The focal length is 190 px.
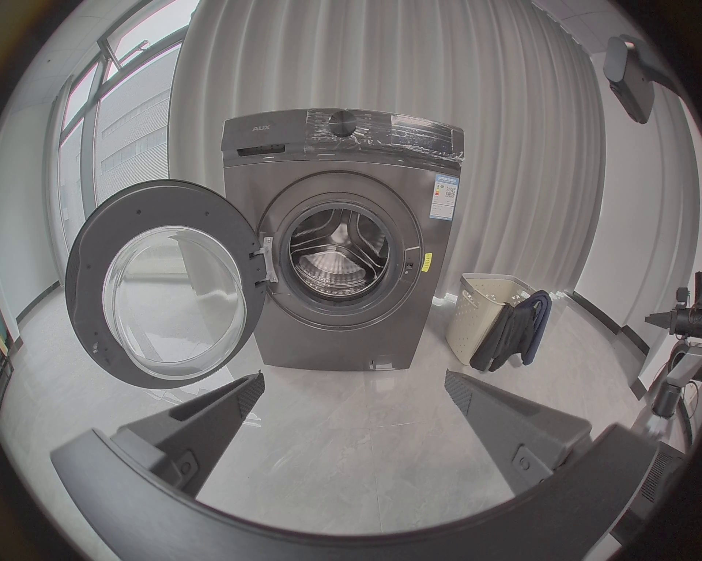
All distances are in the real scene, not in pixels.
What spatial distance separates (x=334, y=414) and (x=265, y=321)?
0.396m

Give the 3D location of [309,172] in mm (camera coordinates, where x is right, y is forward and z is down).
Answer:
(-95, 402, -248)

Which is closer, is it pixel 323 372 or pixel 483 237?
pixel 323 372

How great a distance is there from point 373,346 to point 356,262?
0.365 metres

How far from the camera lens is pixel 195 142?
27.66 inches

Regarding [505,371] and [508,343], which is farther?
[505,371]

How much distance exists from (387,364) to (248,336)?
517 millimetres

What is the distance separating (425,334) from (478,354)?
1.134 feet

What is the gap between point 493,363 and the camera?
646mm

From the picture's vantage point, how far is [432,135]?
0.359m

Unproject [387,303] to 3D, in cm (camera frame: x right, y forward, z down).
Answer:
(11.3, 57.7, 7.3)

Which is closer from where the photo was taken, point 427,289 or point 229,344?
point 229,344

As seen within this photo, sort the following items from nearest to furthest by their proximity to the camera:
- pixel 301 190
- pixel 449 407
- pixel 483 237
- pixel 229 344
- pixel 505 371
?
pixel 229 344 → pixel 301 190 → pixel 449 407 → pixel 505 371 → pixel 483 237

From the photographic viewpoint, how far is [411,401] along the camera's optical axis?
0.616m

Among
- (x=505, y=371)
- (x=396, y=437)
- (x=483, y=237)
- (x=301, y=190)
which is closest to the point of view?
(x=301, y=190)

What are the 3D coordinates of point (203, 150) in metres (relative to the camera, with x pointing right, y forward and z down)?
(-0.780, 0.722, -0.687)

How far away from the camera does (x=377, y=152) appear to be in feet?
1.243

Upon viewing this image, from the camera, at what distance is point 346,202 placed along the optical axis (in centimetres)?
44.0

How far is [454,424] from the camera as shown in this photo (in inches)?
20.31

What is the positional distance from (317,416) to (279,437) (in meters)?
0.146

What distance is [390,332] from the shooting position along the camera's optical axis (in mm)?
625

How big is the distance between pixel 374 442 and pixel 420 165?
2.600ft

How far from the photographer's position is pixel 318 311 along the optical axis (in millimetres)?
584
